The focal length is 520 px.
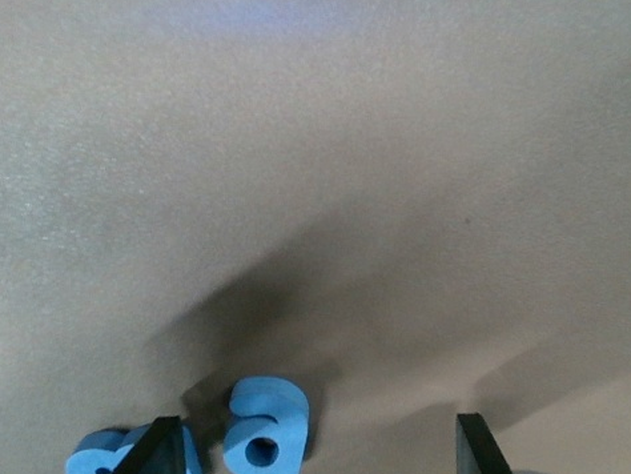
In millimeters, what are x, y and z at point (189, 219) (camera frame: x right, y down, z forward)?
(-32, -5, 135)

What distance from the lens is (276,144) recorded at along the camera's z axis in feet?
0.418

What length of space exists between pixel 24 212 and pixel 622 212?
15.5 cm

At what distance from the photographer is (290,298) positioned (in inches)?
5.62

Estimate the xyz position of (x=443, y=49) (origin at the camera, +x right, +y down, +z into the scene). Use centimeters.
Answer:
(3.0, -4.3, 11.8)

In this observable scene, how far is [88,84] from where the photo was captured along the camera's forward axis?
12.4 cm

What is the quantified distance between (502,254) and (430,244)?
0.020m

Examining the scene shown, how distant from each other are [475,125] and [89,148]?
0.095 meters

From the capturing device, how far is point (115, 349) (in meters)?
0.151

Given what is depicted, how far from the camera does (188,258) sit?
5.49 inches

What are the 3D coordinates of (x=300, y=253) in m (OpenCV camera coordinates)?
(-0.004, 0.004, 0.138)

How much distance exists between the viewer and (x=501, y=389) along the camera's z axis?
151mm

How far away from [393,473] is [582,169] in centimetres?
11.0

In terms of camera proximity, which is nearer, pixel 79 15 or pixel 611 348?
pixel 79 15

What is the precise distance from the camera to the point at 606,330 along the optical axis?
0.142 m

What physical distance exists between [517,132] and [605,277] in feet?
0.163

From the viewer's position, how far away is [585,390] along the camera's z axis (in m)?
0.150

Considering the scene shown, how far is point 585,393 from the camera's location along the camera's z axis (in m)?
0.150

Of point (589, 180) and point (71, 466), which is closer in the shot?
point (589, 180)

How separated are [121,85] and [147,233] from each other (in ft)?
0.122

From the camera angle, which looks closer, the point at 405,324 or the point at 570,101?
the point at 570,101
